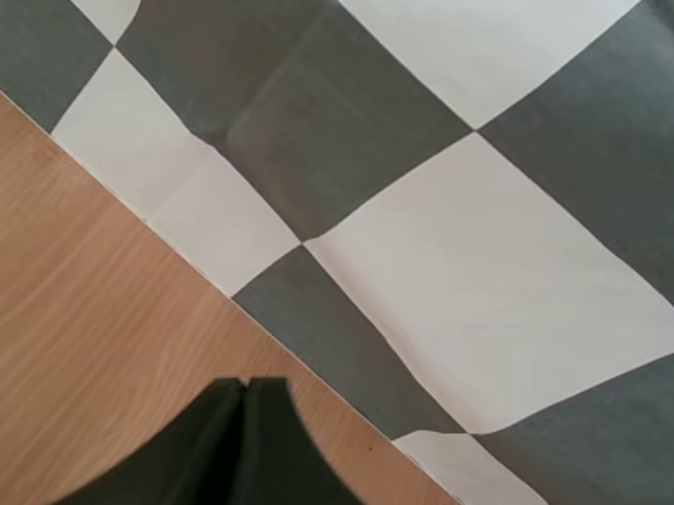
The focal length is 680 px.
[INFO] the surface at 498,246 depth (from camera): 0.32 meters
[INFO] distance camera to the surface at 138,262: 0.43 meters
[INFO] the surface at 46,476 depth from viewpoint: 0.34 meters
[INFO] straight-line distance the surface at 138,262 to the surface at 640,220: 0.29 meters
[INFO] more remote of the surface at 640,220 and the surface at 150,23: The surface at 150,23
[INFO] real distance the surface at 528,491 to the surface at 168,53: 0.35 meters
[INFO] estimated depth of the surface at 528,491: 0.45 meters
